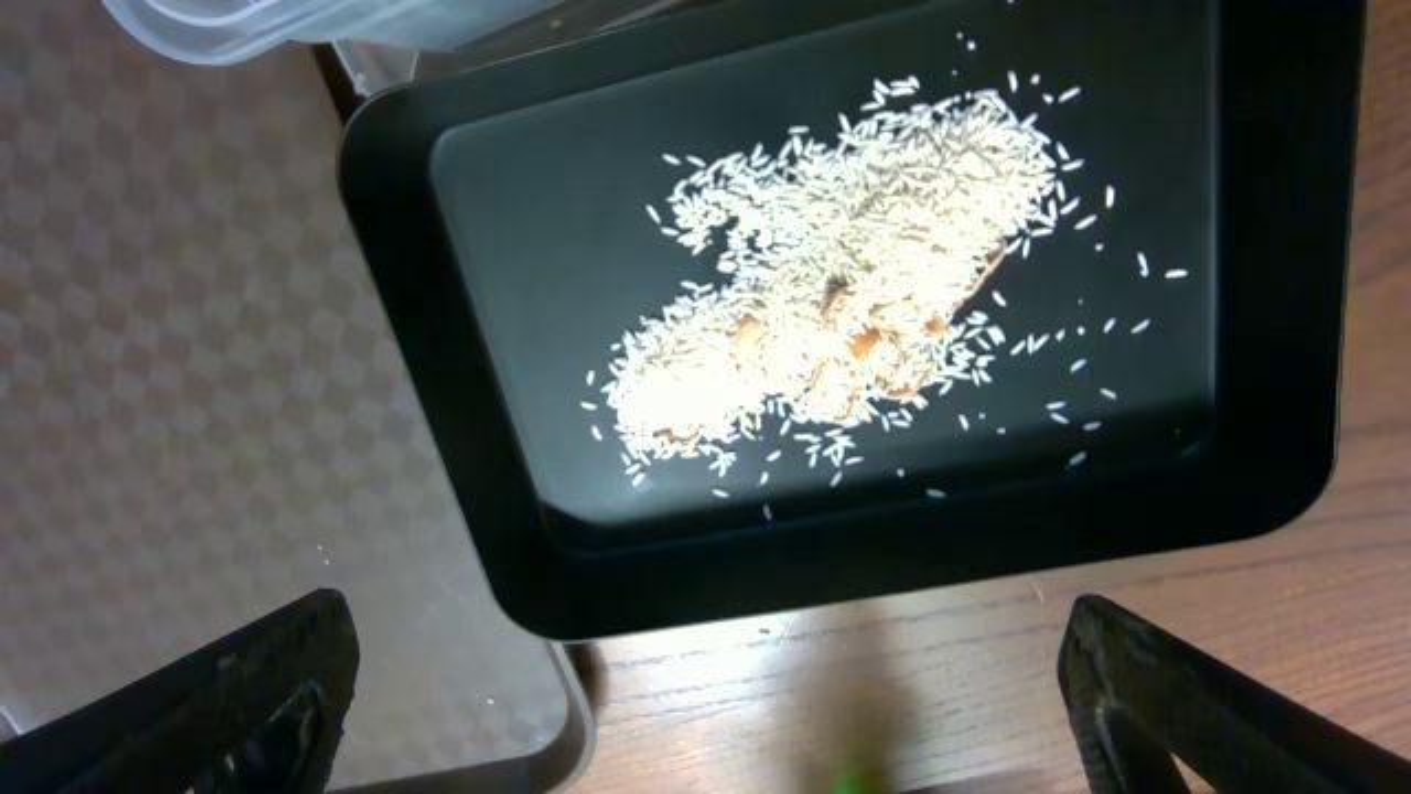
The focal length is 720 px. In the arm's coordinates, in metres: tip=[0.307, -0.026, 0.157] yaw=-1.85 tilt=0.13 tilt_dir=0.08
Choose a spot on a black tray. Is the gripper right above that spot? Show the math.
Black tray: pixel (501, 168)
Where the gripper would land: (722, 353)
Gap right in the picture ≈ -0.075 m
Gap up in the picture ≈ 0.061 m
Picture right, in the arm's axes = (cos(yaw), sin(yaw)) = (cos(-1.85), sin(-1.85)) = (-0.276, -0.961)
Picture up, in the arm's axes = (-sin(yaw), cos(yaw)) = (0.961, -0.276)
Move = gap right × picture right + gap up × picture up = -0.075 × (-0.276, -0.961) + 0.061 × (0.961, -0.276) = (0.079, 0.055) m
New position = tip + move = (0.307, -0.026) + (0.079, 0.055) = (0.386, 0.029) m
Distance to move = √(0.079² + 0.055²) = 0.096 m
Lined up (within 0.02 m)? 0.096 ≥ 0.02, so no
